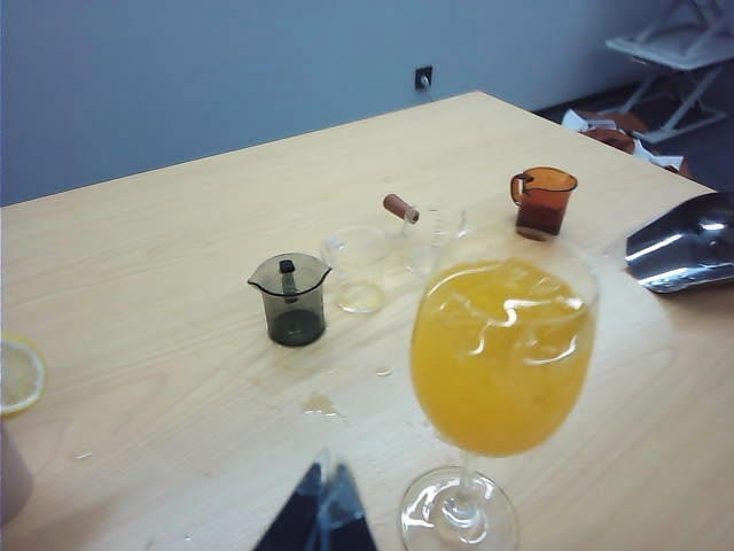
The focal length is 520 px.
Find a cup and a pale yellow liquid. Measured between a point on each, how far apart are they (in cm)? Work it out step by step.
Cup: at (541, 189), depth: about 55.3 cm
Pale yellow liquid: at (502, 333), depth: about 20.6 cm
Offset across the image: about 16.9 cm
Depth offset = 55.3 - 20.6 = 34.7 cm
Total distance = sqrt(offset across the image^2 + depth offset^2) = sqrt(16.9^2 + 34.7^2) = 38.6 cm
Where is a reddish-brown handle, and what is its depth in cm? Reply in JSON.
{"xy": [518, 180], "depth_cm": 60.8}
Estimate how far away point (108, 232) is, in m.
0.588
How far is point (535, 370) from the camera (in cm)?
19.9
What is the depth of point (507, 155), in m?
0.760
